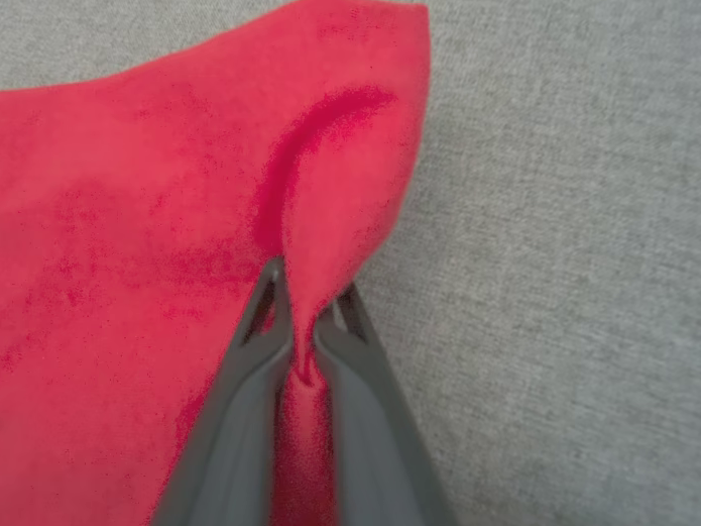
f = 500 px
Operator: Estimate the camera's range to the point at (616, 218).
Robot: 130mm
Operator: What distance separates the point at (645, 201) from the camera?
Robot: 131mm
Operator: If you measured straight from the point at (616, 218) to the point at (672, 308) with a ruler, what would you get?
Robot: 24mm
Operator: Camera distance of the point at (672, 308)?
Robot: 123mm
